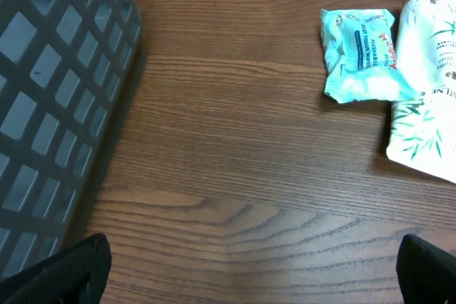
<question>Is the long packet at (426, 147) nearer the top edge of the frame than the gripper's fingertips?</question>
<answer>yes</answer>
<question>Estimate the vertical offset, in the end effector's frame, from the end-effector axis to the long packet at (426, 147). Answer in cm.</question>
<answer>down by 2.3 centimetres</answer>
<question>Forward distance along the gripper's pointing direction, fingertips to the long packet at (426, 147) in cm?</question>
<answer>around 13.4 centimetres</answer>
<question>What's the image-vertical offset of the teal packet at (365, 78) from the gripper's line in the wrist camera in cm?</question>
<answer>up by 2.3 centimetres</answer>
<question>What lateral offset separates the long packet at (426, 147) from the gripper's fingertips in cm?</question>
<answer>right by 14.6 centimetres</answer>
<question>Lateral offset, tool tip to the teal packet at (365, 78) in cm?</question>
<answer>right by 10.6 centimetres</answer>
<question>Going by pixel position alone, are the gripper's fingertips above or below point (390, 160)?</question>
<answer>below</answer>
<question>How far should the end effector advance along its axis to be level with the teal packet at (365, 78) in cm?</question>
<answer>around 18.3 centimetres</answer>
